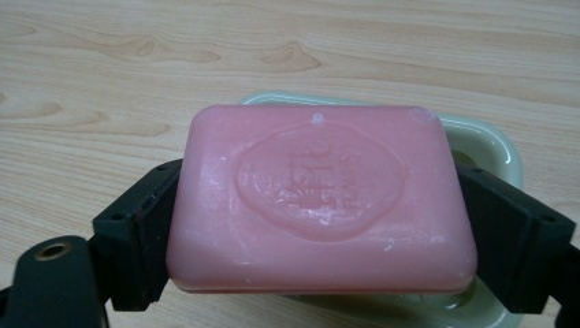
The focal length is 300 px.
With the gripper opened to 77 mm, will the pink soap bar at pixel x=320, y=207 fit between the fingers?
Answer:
Yes.
